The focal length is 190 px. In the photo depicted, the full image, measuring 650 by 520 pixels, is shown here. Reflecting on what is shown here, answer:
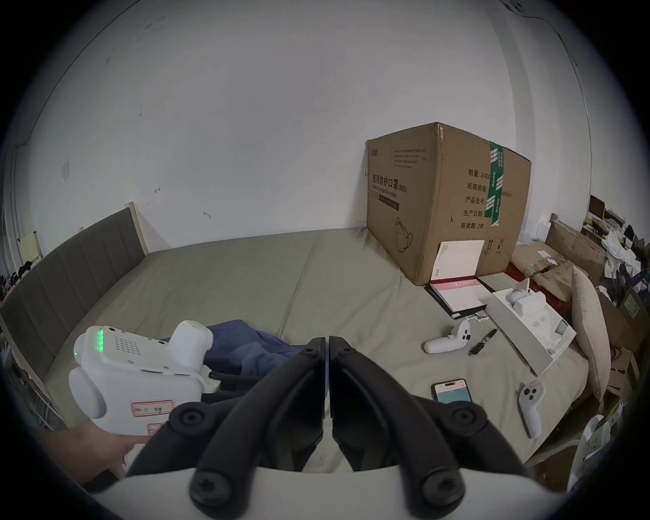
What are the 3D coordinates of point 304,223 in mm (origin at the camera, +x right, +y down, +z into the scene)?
(-115, -209, 1065)

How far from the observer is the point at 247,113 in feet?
2.44

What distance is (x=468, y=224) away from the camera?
488 millimetres

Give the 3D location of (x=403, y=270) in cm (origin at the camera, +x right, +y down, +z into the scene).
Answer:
(29.1, 3.7, 67.7)

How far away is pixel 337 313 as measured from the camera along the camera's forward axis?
1.614 ft

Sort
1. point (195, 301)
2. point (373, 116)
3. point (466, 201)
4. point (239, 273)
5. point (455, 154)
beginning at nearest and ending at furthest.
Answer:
point (455, 154), point (466, 201), point (195, 301), point (239, 273), point (373, 116)

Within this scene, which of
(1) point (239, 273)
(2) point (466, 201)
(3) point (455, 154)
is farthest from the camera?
(1) point (239, 273)

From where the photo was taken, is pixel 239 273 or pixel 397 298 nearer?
pixel 397 298

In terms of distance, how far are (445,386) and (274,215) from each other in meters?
1.04

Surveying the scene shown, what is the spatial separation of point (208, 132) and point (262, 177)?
0.41 metres

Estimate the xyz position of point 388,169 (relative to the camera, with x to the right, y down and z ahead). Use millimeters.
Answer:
(262, -373, 709)

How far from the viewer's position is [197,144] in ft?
2.52

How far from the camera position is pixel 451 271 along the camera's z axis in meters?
0.56

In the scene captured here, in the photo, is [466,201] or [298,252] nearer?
[466,201]

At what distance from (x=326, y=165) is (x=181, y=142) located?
0.84 metres

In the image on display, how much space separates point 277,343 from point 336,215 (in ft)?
2.71

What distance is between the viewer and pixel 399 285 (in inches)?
23.10

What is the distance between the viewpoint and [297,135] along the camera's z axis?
842 mm

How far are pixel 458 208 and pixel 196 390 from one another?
66.9cm

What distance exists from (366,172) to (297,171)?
379 millimetres

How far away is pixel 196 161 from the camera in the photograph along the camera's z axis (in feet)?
2.66

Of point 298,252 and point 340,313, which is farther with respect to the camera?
point 298,252

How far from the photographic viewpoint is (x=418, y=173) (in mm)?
501
